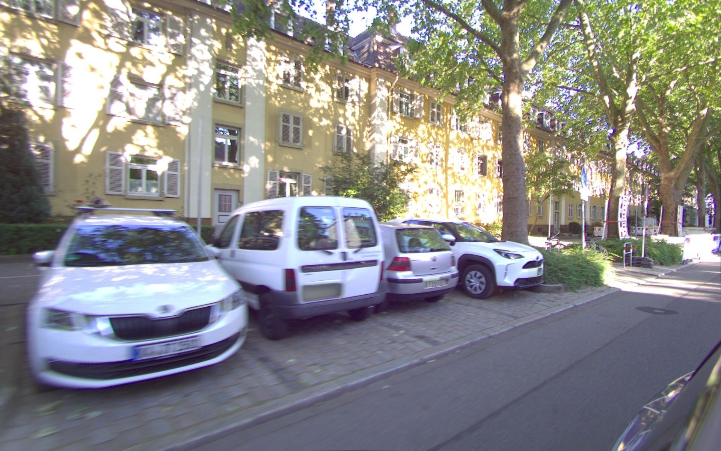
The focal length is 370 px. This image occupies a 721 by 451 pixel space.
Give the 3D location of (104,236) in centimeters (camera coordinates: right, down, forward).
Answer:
(-318, 19, 473)

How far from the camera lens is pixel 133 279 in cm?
342

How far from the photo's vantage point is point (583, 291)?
822cm

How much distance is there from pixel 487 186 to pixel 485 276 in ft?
81.8

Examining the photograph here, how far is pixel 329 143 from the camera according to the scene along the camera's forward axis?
68.5 ft

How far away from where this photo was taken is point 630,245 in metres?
13.0

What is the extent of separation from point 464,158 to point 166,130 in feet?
67.4

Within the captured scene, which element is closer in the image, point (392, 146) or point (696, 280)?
point (696, 280)

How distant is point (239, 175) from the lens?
1740 centimetres

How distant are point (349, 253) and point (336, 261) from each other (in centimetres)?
22

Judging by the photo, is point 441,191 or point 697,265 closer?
point 697,265

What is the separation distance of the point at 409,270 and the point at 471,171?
81.4ft

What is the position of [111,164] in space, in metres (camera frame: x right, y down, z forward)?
(-9.32, -2.06, 14.24)

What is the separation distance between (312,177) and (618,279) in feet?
47.1

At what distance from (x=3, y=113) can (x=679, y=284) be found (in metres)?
18.3

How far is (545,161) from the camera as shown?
3127 centimetres

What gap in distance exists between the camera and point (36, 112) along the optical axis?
12.9 m

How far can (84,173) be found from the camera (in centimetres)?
1376

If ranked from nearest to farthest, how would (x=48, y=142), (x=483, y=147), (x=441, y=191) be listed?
(x=48, y=142) → (x=441, y=191) → (x=483, y=147)

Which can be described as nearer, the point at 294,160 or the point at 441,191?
the point at 294,160

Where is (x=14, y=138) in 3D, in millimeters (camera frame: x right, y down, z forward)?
(-9617, -2256, 10517)

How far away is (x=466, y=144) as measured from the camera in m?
28.4

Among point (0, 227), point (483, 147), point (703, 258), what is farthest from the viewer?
point (483, 147)
